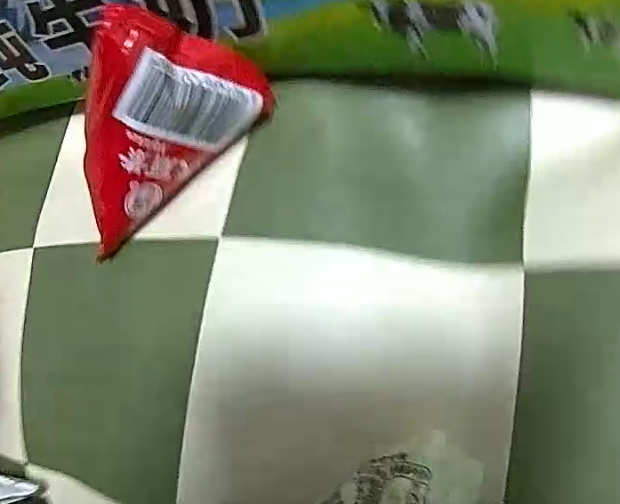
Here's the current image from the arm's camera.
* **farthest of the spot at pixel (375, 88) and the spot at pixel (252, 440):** The spot at pixel (375, 88).
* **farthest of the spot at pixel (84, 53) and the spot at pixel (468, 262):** The spot at pixel (84, 53).
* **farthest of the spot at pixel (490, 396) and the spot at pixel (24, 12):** The spot at pixel (24, 12).
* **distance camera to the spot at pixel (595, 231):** 5 inches.
